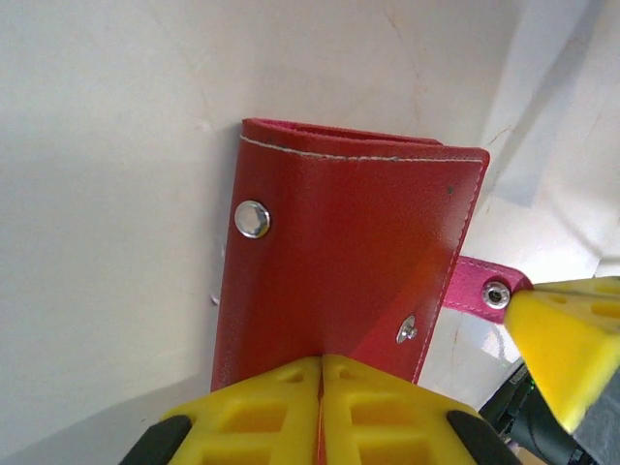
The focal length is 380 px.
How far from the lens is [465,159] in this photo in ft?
0.335

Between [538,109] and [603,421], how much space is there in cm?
12.0

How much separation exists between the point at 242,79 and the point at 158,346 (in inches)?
2.06

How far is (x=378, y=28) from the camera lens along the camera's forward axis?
8.2 cm

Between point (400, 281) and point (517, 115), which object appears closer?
point (400, 281)

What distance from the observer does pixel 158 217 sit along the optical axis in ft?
0.211

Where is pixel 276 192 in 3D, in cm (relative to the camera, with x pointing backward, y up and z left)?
(-6.5, 0.7, 0.6)

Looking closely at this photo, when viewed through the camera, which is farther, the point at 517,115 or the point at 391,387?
the point at 517,115

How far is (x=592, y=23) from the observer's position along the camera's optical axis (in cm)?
16.6

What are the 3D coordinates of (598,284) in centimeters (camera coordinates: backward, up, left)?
(-13.2, -1.8, -10.1)

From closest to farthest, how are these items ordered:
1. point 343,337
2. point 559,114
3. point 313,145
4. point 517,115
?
point 313,145 < point 343,337 < point 517,115 < point 559,114

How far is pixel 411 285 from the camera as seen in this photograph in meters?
0.108

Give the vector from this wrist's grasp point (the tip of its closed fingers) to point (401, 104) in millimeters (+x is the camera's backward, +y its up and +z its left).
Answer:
(-4, 68, -22)

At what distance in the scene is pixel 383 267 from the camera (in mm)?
93

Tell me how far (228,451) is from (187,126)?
0.052 meters

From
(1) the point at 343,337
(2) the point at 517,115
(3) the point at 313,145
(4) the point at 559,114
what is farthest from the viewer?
(4) the point at 559,114

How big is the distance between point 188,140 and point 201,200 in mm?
11

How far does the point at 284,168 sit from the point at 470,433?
51 mm

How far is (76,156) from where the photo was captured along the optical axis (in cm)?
5.3

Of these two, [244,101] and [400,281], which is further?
[400,281]

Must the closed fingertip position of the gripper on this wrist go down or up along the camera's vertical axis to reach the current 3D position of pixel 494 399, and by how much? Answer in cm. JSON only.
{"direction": "down", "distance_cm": 11.9}

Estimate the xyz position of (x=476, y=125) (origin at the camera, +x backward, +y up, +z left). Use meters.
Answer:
(-0.128, 0.036, -0.056)

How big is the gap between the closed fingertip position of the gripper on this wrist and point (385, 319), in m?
0.024

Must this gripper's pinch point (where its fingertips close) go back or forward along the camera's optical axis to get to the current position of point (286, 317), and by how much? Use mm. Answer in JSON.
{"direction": "back", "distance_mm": 17}

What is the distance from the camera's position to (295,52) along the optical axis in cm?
7.1

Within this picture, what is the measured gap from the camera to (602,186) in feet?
1.046

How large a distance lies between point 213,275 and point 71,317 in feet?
0.083
